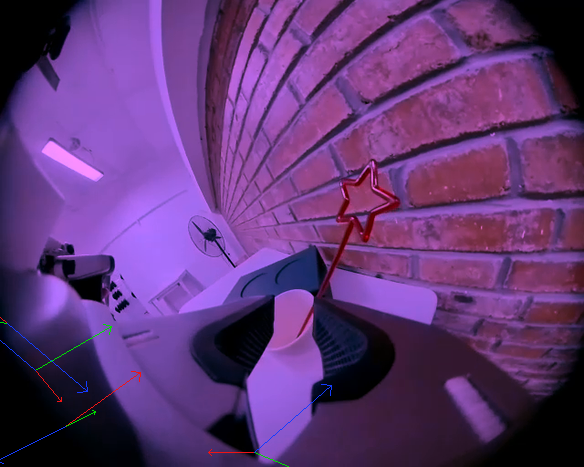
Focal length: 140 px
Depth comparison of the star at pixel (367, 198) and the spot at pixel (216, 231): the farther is the spot at pixel (216, 231).
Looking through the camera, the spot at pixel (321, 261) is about 11.7 in away.
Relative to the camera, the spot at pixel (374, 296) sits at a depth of 8.0 in.
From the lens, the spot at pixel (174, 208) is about 88.7 in away.
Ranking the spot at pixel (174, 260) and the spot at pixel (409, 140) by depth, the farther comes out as the spot at pixel (174, 260).
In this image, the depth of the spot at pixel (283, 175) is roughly 11.3 in.
